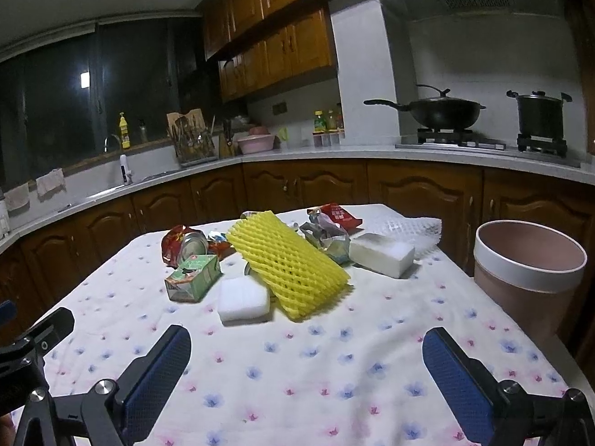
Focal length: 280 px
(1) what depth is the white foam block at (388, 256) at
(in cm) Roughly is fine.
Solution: 34
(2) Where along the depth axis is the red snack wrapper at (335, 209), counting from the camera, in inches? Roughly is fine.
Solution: 20
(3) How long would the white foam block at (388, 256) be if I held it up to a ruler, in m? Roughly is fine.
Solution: 0.09
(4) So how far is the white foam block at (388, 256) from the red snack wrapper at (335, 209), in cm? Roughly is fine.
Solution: 19
